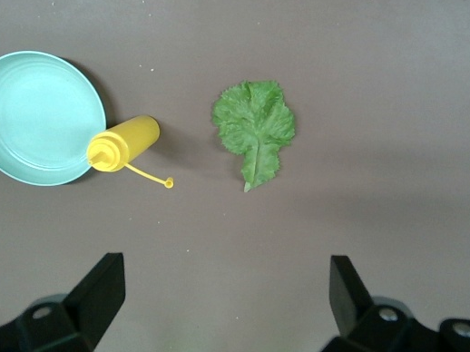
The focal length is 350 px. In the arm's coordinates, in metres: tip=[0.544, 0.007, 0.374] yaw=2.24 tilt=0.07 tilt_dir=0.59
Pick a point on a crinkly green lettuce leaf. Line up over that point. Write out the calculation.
Crinkly green lettuce leaf: pixel (254, 121)
Going straight down, the gripper lands at: (245, 131)
Gap right in the picture ≈ 0.014 m
Gap up in the picture ≈ 0.014 m
Picture right, in the arm's axes = (cos(yaw), sin(yaw)) = (cos(2.24), sin(2.24)) = (-0.620, 0.784)
Picture up, in the arm's axes = (-sin(yaw), cos(yaw)) = (-0.784, -0.620)
Move = gap right × picture right + gap up × picture up = 0.014 × (-0.620, 0.784) + 0.014 × (-0.784, -0.620) = (-0.020, 0.002) m
New position = tip + move = (0.544, 0.007) + (-0.020, 0.002) = (0.524, 0.009) m
Distance to move = √((-0.020)² + 0.002²) = 0.02010 m
Lined up to begin with (within 0.02 m)? 0.02010 ≥ 0.02, so no
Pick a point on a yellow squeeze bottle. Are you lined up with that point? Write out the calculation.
Yellow squeeze bottle: pixel (115, 147)
Going straight down, the gripper lands at: (245, 131)
Gap right in the picture ≈ -0.141 m
Gap up in the picture ≈ 0.006 m (measured parallel to the ground, though from here the point appears below the landing spot)
Picture right, in the arm's axes = (cos(yaw), sin(yaw)) = (cos(2.24), sin(2.24)) = (-0.620, 0.784)
Picture up, in the arm's axes = (-sin(yaw), cos(yaw)) = (-0.784, -0.620)
Move = gap right × picture right + gap up × picture up = -0.141 × (-0.620, 0.784) + 0.006 × (-0.784, -0.620) = (0.083, -0.114) m
New position = tip + move = (0.544, 0.007) + (0.083, -0.114) = (0.627, -0.107) m
Distance to move = √(0.083² + (-0.114)²) = 0.141 m
Lined up (within 0.02 m)? 0.141 ≥ 0.02, so no
